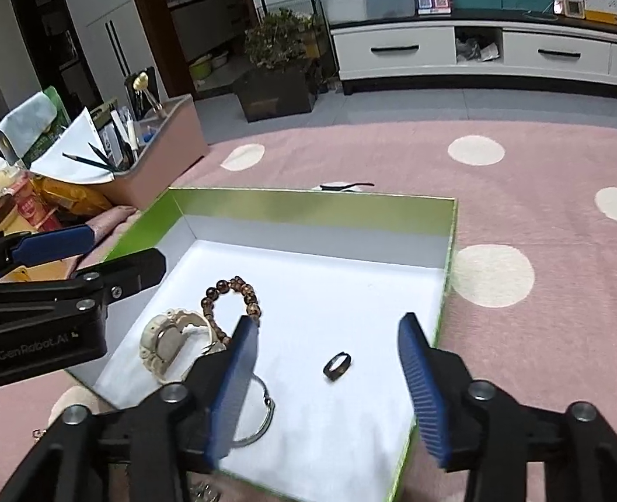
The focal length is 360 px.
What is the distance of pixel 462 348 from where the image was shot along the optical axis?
0.231 meters

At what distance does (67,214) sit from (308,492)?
51.4 cm

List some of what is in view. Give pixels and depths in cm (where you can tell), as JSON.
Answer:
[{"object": "silver bangle", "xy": [259, 414]}, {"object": "dark ring", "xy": [337, 367]}, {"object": "cream watch", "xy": [171, 338], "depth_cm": 27.3}, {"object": "brown bead bracelet", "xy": [230, 300]}, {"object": "white floor", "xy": [374, 302], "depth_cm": 27.7}]

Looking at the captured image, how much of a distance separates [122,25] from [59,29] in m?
1.889

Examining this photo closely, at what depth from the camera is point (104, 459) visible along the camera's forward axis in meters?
0.066

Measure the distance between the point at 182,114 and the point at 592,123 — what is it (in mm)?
1622

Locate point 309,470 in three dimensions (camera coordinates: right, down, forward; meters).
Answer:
(-0.001, 0.137, 0.194)

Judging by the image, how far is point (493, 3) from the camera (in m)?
1.404

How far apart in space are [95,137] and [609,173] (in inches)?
28.75

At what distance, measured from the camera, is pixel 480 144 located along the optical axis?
0.404 m

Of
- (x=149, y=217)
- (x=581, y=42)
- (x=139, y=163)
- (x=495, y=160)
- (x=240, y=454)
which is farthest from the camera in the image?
(x=581, y=42)

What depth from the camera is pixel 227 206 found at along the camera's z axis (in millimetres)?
330

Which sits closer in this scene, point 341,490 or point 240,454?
point 341,490

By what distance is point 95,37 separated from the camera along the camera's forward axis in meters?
2.191

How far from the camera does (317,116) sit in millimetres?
1674

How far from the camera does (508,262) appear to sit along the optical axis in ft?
0.886

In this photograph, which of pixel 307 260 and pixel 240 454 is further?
pixel 307 260

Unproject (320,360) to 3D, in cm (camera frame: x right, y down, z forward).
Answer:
(0.8, 7.9, 25.3)
